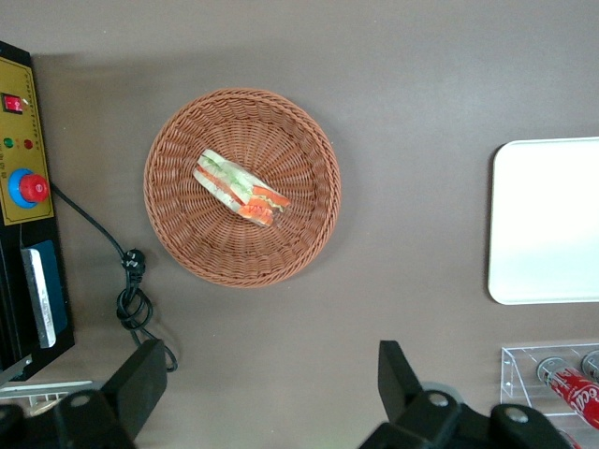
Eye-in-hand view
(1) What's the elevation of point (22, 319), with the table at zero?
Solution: 115 millimeters
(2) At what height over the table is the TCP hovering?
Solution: 436 millimeters
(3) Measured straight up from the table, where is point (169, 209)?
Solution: 29 millimeters
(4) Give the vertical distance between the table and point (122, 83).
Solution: 0 millimeters
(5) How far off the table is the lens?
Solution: 588 millimeters
